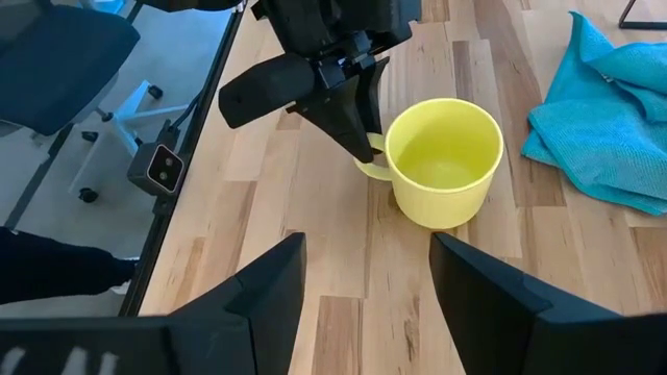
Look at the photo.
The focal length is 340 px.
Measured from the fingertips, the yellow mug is 21.2 cm away.
